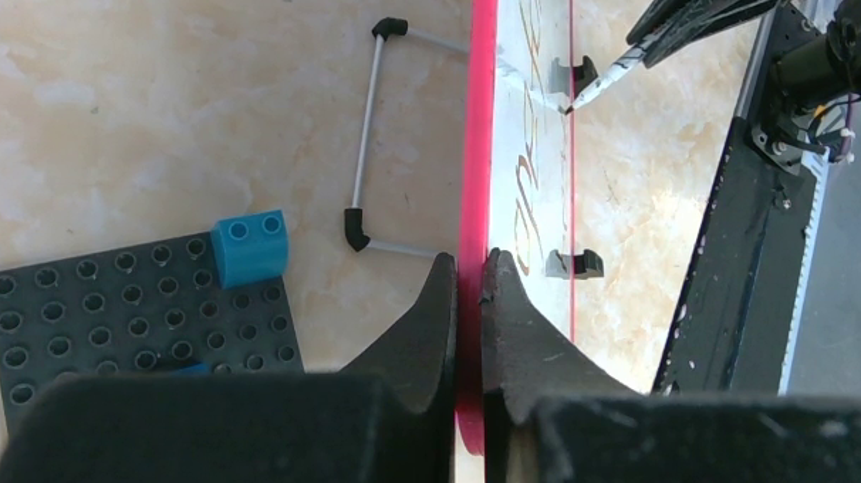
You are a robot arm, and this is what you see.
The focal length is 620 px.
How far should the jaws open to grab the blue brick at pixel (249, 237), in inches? approx. 1.4 inches
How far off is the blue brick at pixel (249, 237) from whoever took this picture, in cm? approx. 29.9 centimetres
